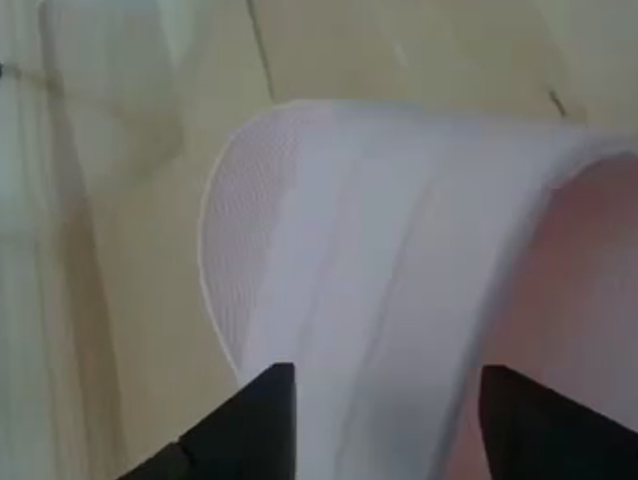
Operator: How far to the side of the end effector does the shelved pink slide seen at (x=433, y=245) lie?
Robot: right by 0.7 cm
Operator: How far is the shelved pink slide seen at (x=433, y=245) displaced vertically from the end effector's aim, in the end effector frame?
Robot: up by 2.7 cm
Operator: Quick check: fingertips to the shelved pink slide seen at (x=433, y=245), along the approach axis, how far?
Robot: 0.5 cm
